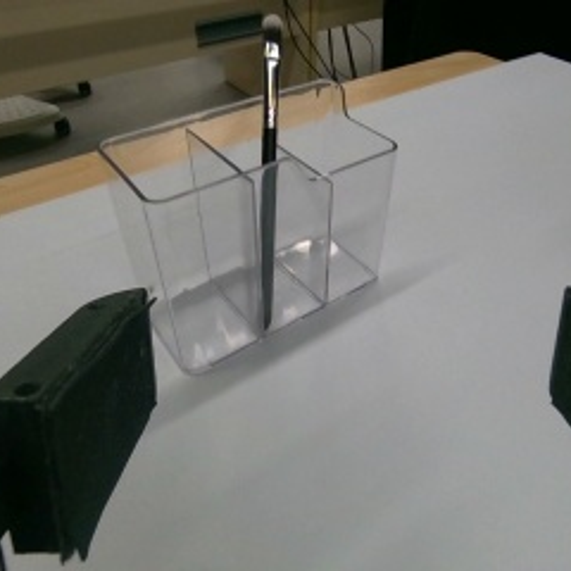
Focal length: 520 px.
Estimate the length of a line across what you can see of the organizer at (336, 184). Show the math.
True size ≈ 11.2 cm
Edges: (235, 106), (295, 319)
Apparent size = √((295 − 235)² + (319 − 106)²) = 221 px
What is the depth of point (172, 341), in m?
0.246
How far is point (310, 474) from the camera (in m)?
0.215
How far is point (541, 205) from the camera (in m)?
0.366
